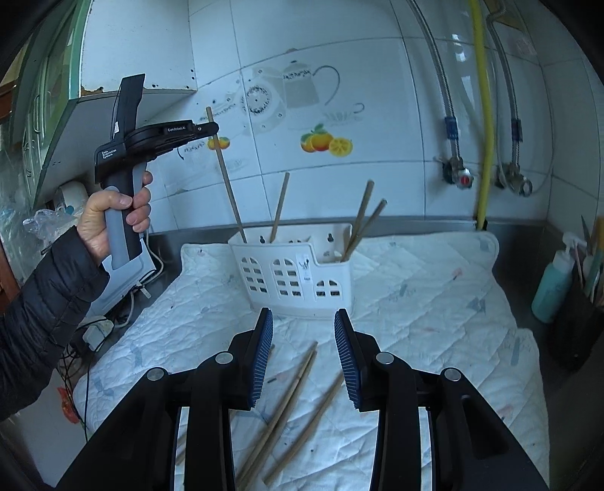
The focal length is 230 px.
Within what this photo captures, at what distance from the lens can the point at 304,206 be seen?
18.95 inches

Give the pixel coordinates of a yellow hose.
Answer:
(485, 113)

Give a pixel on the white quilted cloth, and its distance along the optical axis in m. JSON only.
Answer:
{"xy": [415, 302], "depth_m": 0.365}

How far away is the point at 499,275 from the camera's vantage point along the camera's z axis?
1.182 ft

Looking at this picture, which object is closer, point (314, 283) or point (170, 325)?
point (314, 283)

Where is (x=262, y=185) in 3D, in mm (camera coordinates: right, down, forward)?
(-85, -156, 486)

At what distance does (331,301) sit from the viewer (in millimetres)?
360

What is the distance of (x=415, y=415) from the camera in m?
0.05

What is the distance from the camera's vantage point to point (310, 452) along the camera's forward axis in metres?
0.18

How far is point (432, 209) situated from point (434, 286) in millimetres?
149

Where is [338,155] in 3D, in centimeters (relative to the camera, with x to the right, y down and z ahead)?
(7.0, -19.3, 40.6)

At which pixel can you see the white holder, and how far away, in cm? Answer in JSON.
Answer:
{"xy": [295, 272], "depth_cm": 34.6}

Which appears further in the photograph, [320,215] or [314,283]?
[320,215]

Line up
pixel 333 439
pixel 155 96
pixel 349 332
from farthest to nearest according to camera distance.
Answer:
pixel 155 96, pixel 333 439, pixel 349 332

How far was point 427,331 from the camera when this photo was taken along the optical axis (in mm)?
304

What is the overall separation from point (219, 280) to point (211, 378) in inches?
20.09

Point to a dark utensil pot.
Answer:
[581,325]

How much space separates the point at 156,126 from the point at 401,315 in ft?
1.38

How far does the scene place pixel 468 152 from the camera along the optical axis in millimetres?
313

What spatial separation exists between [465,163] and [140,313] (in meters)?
0.78

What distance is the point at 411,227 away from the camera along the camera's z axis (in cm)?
40.5

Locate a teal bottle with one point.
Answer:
(551, 280)
